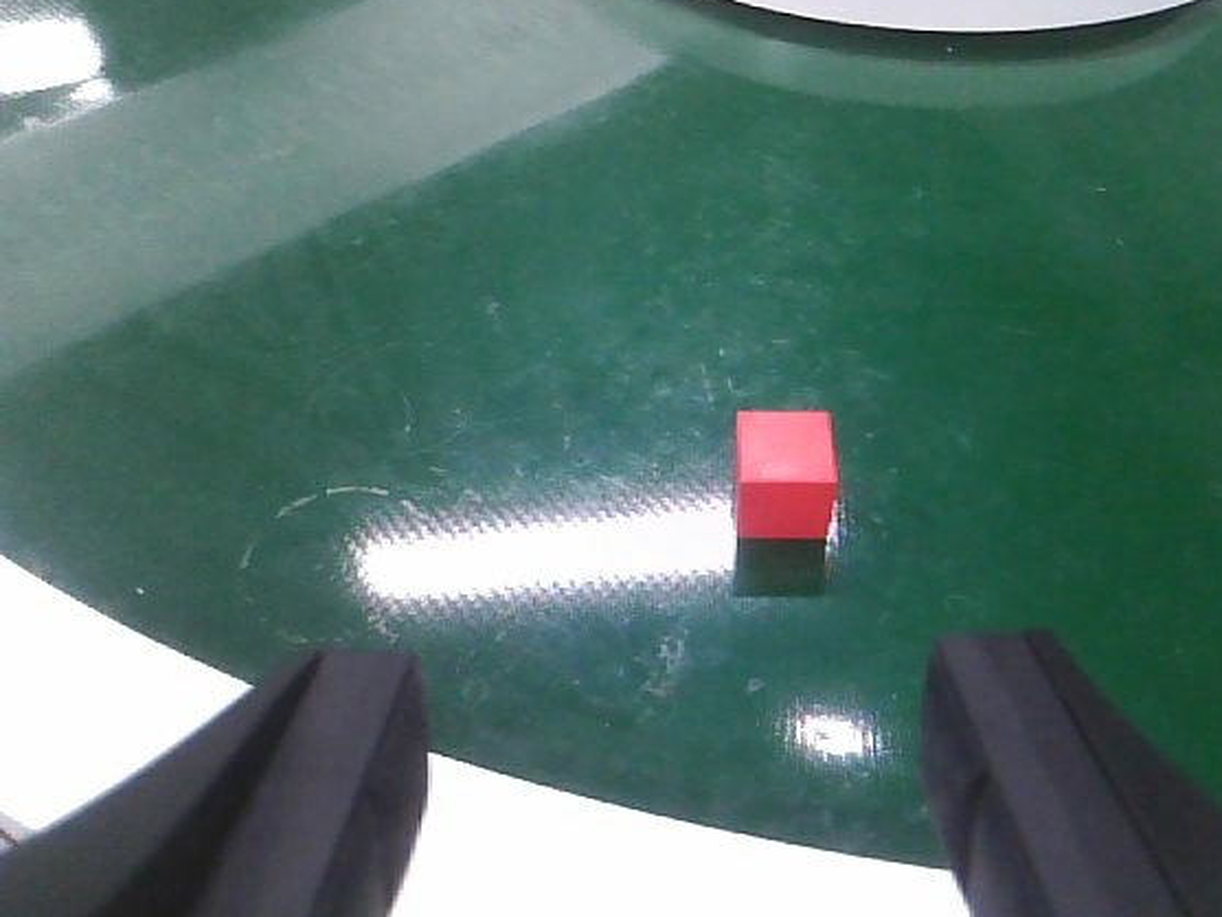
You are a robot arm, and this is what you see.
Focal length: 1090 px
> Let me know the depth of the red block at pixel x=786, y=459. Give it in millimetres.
385 mm
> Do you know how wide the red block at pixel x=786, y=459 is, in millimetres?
34 mm
